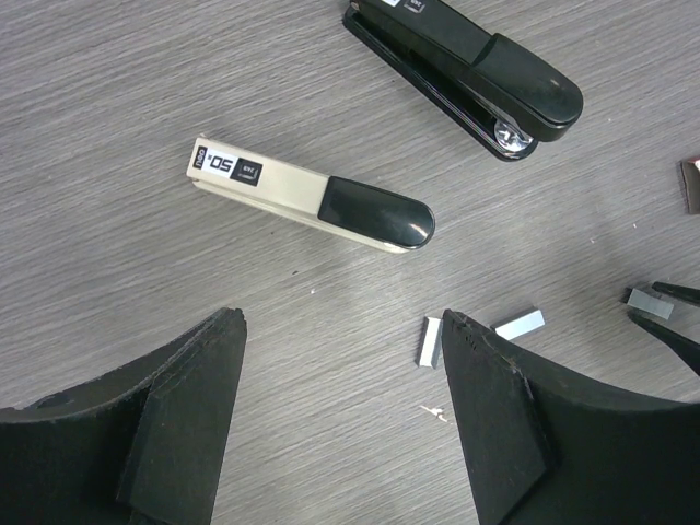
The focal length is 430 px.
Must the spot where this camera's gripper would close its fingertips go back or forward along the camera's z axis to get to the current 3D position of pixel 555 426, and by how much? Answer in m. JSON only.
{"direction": "back", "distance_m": 0.079}

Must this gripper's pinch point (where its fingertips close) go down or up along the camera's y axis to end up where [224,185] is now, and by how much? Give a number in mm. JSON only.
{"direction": "up", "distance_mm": 63}

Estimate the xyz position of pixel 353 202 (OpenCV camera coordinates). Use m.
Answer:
(0.002, -0.034, 0.234)

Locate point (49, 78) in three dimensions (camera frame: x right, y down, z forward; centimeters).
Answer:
(-18.5, -11.4, 26.0)

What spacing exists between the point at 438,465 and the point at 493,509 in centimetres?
23.5

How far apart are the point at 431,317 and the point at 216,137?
0.188 meters

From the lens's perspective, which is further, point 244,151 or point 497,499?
point 244,151

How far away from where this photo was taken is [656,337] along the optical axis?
292 mm

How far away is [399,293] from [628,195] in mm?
181

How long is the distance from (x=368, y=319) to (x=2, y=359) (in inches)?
9.40

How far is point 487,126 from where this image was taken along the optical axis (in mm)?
285

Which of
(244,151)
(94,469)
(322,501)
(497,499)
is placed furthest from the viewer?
(322,501)

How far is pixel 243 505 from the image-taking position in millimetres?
302

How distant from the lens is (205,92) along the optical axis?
10.66 inches

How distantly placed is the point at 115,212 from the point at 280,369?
5.82 inches

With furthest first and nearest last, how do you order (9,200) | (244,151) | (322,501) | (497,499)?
(322,501) > (9,200) > (244,151) > (497,499)

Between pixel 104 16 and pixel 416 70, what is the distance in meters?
0.195

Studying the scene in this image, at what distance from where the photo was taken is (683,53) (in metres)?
0.301

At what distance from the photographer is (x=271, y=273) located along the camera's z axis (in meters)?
0.287

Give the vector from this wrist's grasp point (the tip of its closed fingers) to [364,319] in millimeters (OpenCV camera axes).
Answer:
(13, 20, 147)

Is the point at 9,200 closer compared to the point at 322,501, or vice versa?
the point at 9,200

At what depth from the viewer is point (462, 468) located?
316 millimetres

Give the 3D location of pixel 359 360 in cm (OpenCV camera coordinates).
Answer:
(0.6, 6.6, 29.9)

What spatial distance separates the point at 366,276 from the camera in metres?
0.294

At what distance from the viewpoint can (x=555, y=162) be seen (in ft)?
0.982

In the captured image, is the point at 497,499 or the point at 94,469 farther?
the point at 497,499

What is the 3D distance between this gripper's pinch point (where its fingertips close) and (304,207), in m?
0.104
